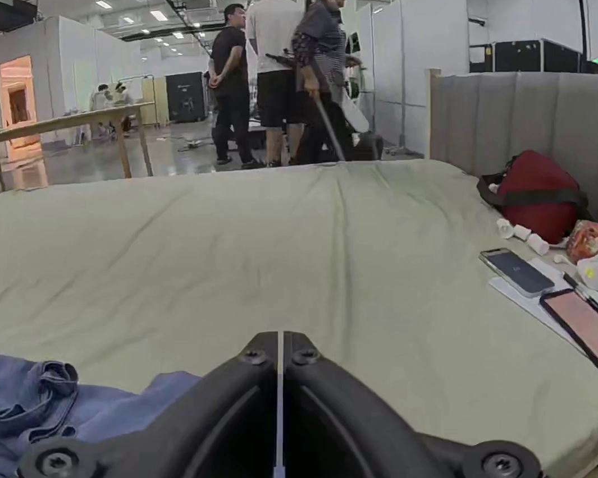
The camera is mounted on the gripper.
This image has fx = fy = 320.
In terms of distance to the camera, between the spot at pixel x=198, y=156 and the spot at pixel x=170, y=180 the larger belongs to the spot at pixel x=198, y=156.
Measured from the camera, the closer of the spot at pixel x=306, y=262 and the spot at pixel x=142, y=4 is the spot at pixel x=306, y=262.
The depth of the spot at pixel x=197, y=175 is 44.0 inches.
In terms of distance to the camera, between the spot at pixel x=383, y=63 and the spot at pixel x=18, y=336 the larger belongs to the spot at pixel x=383, y=63.
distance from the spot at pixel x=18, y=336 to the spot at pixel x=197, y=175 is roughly 34.7 inches
